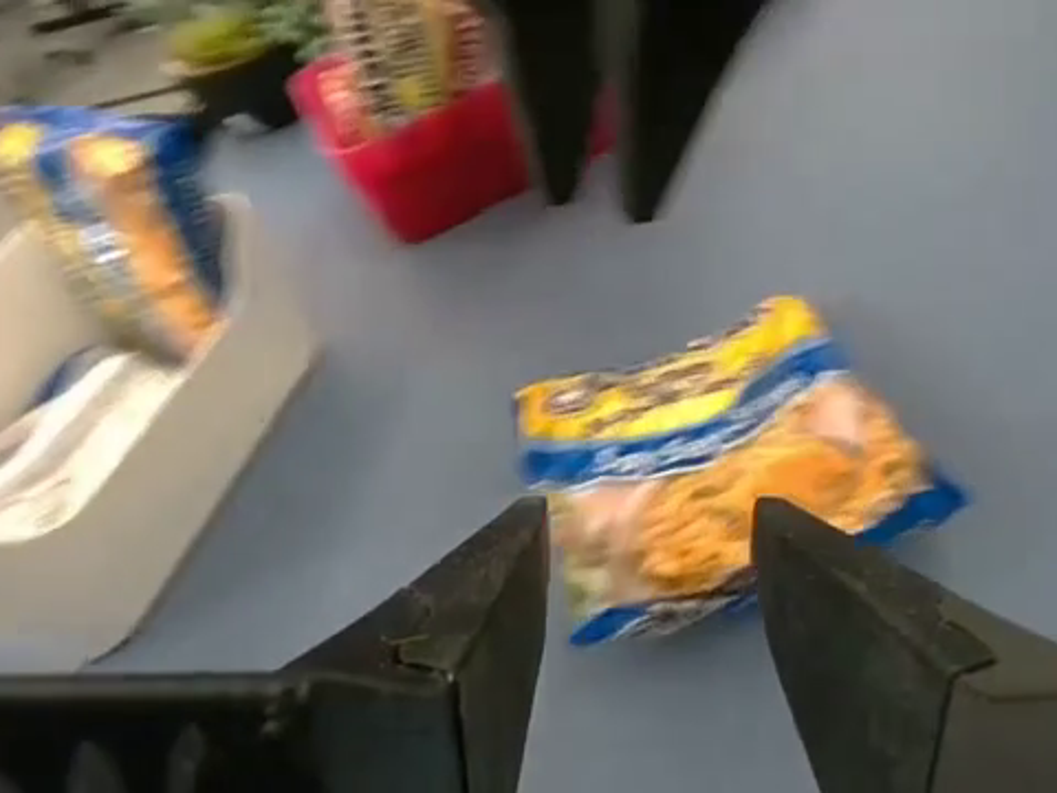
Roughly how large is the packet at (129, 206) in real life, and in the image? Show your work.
Real span ≈ 10.9 cm
Edge pixels: (61, 108), (213, 327)
Span in pixels = √((213 − 61)² + (327 − 108)²) = 267 px
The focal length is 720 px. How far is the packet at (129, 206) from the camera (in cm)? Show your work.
Depth = focal length × real span / span in pixels = 720 × 10.9 / 267 = 29.4 cm
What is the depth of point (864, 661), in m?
0.072
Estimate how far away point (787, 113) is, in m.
0.387
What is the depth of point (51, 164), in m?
0.289
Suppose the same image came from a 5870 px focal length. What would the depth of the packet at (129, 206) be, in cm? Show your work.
Depth = focal length × real span / span in pixels = 5870 × 10.9 / 267 = 239.6 cm
